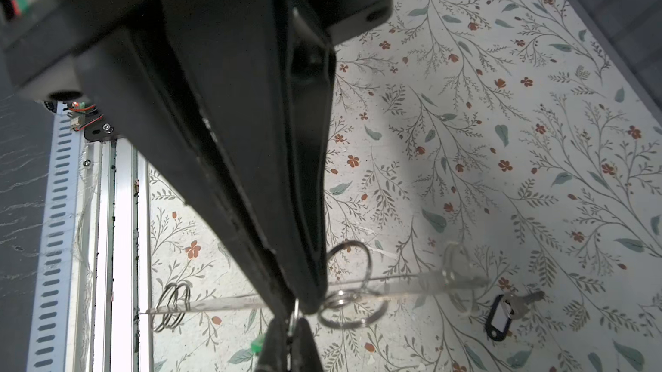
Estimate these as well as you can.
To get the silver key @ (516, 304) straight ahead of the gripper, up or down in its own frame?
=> down
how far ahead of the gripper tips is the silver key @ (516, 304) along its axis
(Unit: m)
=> approx. 0.159 m
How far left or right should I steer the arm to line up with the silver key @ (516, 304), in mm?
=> 254 mm to the right
